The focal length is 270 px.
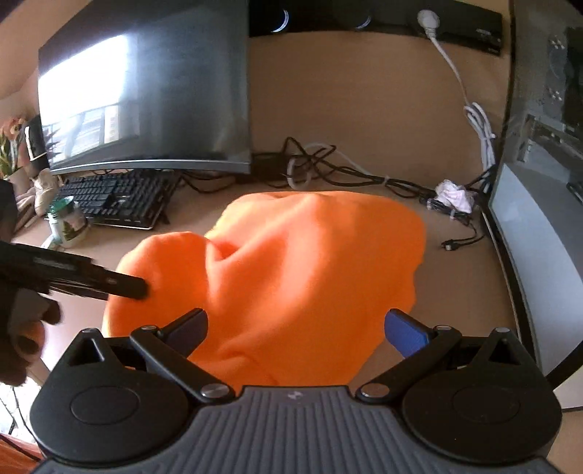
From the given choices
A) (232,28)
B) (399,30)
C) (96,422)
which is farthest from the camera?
(399,30)

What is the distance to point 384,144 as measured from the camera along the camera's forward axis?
1.455ft

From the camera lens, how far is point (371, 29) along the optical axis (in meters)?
0.320

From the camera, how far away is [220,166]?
0.364 meters

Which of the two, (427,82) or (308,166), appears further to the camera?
(308,166)

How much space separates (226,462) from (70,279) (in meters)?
0.200

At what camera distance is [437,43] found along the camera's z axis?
26.3 cm

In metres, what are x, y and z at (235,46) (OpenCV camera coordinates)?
(-0.073, -0.241, 0.258)

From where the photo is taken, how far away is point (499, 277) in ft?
0.954

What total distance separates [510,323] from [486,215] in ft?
0.636

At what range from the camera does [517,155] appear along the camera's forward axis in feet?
0.907

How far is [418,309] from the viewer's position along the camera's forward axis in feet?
0.891

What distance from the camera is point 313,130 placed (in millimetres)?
466

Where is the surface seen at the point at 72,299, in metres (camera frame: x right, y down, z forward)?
(-0.334, 0.082, 0.295)

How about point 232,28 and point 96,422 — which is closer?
point 96,422

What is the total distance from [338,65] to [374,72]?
62 millimetres

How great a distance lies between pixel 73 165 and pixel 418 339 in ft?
2.499

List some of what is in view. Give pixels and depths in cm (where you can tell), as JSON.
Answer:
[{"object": "soft orange fleece garment", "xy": [291, 270]}, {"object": "black keyboard", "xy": [117, 198], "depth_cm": 43.7}]
